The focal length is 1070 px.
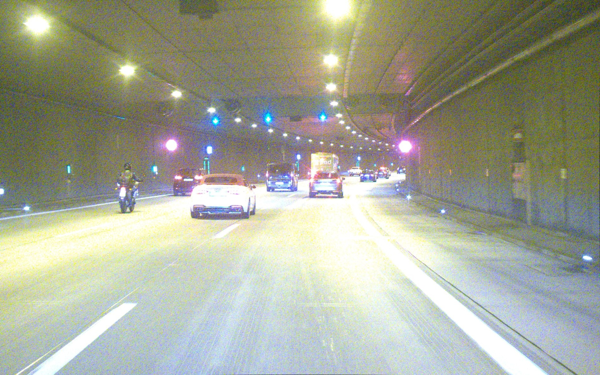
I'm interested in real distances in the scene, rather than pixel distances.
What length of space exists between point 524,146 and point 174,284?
50.2 ft

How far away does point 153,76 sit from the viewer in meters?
39.4

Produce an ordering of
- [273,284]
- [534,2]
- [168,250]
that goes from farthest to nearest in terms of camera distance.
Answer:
[534,2] → [168,250] → [273,284]

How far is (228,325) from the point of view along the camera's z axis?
34.9 ft

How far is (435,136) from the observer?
54.1 metres

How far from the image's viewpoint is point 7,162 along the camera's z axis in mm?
36843

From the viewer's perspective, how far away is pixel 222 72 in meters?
38.8

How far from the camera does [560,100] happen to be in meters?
23.0

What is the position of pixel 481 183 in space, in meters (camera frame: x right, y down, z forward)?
(6.03, -0.02, 35.17)

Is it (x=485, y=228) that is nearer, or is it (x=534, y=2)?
(x=534, y=2)

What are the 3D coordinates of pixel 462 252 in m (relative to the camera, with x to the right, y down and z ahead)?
(3.07, 1.29, 20.00)

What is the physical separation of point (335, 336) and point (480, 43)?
2340cm

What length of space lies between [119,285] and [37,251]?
5.64 meters

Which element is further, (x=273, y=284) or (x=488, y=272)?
(x=488, y=272)

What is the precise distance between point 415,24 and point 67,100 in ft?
72.7

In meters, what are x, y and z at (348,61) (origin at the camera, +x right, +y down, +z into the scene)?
(1.71, -4.10, 36.07)

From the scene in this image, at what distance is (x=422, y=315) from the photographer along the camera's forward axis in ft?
37.6

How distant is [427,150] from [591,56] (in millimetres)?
40087

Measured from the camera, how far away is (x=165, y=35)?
2777cm

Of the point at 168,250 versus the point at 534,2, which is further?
the point at 534,2

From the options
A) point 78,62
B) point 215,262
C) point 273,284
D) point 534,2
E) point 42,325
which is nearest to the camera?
point 42,325

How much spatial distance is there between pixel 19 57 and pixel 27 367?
24.7m

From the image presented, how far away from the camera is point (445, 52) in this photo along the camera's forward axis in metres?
33.9
